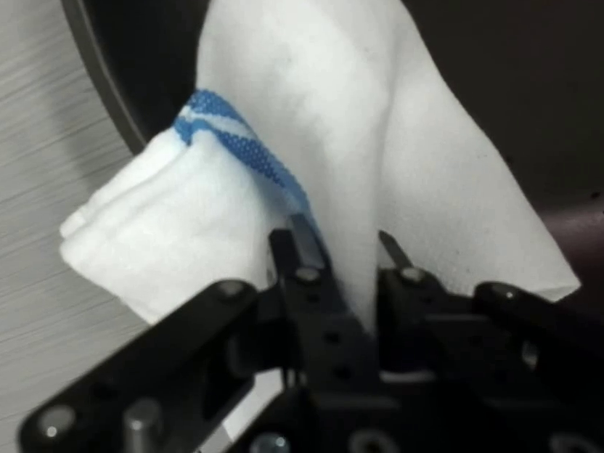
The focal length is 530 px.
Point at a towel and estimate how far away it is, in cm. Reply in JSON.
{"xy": [326, 131], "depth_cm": 13.9}
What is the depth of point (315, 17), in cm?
14.3
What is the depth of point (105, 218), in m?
0.174
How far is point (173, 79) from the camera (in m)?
0.188
